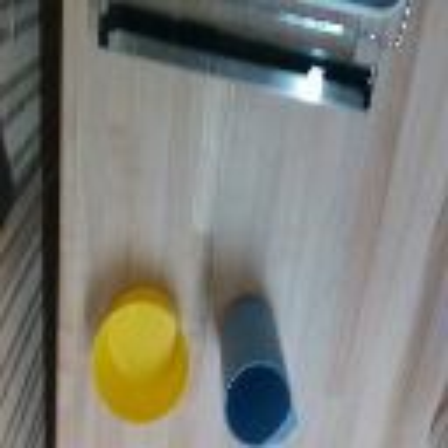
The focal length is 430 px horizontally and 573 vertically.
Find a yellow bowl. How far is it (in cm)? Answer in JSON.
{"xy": [141, 365], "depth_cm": 55.3}
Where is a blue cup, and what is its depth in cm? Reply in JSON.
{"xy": [260, 407], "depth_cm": 50.6}
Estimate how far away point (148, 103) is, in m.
0.464
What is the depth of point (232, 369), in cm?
46.6
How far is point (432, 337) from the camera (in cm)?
57.5
